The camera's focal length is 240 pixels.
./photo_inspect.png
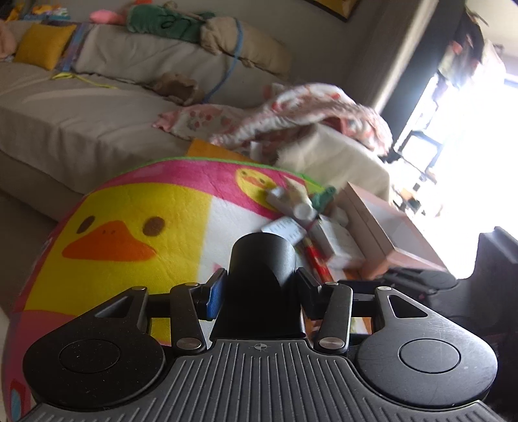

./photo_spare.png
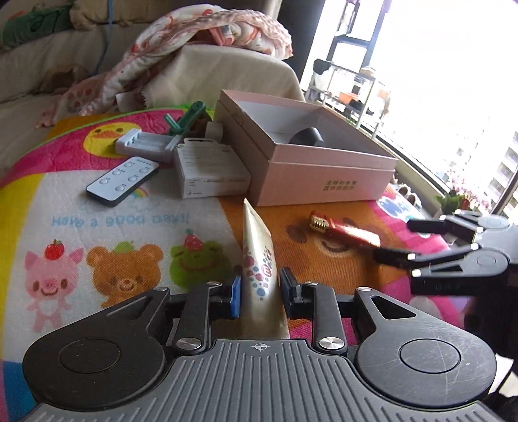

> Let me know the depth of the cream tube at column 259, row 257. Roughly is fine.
The camera is separated from the cream tube at column 259, row 257 by 14 cm.
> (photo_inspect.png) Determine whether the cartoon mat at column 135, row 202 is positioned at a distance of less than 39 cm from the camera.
yes
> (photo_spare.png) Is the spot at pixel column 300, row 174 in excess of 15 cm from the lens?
yes
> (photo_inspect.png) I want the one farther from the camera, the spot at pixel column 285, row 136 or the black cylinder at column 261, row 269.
In terms of distance to the camera, between the spot at pixel column 285, row 136 and the black cylinder at column 261, row 269 the larger belongs to the spot at pixel column 285, row 136.
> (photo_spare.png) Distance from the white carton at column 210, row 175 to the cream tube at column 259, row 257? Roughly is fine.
Taking depth into account, the cream tube at column 259, row 257 and the white carton at column 210, row 175 are 11 cm apart.
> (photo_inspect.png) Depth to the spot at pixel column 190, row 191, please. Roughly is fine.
Along the camera's viewing axis, the spot at pixel column 190, row 191 is 29 cm out.
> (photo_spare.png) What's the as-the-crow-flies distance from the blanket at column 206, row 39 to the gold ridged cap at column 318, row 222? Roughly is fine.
Measured in 3D, the distance from the blanket at column 206, row 39 to the gold ridged cap at column 318, row 222 is 45 cm.
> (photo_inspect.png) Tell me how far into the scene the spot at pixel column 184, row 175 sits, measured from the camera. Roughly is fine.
From where the picture was taken, the spot at pixel column 184, row 175 is about 32 cm away.
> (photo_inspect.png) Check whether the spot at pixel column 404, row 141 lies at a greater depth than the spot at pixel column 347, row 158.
yes
